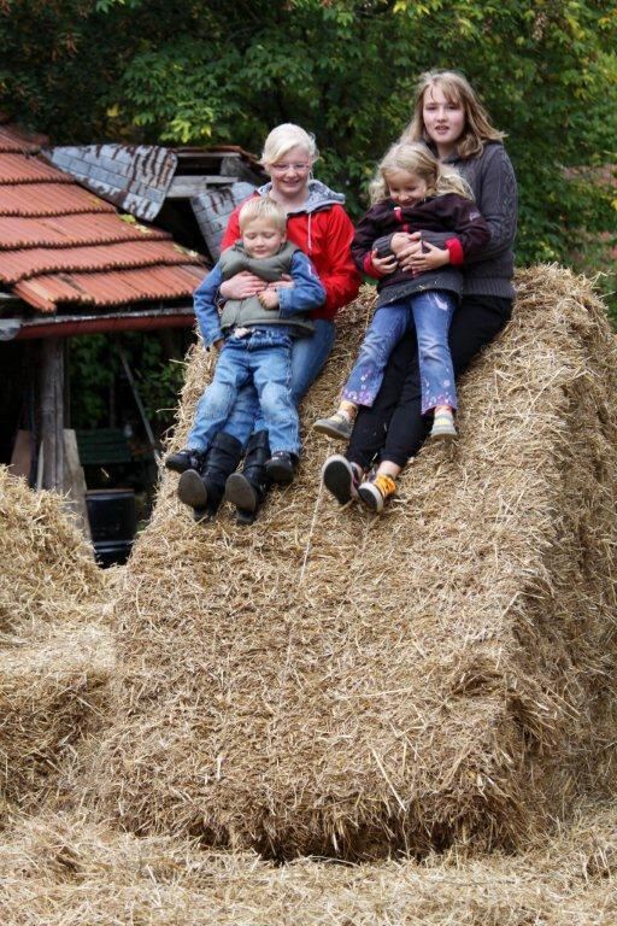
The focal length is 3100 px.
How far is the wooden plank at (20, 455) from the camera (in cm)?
2146.9
